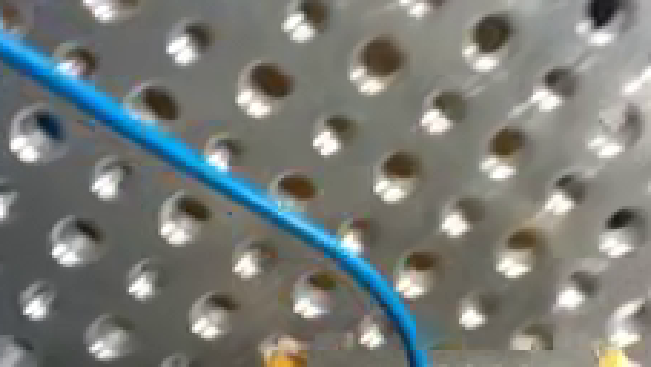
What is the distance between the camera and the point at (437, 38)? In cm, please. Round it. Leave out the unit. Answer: 15
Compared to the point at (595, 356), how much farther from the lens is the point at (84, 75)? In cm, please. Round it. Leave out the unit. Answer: 4
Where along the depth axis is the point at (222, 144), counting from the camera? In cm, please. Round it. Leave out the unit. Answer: 16
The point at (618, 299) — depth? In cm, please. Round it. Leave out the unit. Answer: 17
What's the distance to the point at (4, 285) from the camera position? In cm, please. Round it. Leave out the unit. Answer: 17
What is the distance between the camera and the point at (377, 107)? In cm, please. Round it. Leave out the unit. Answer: 16
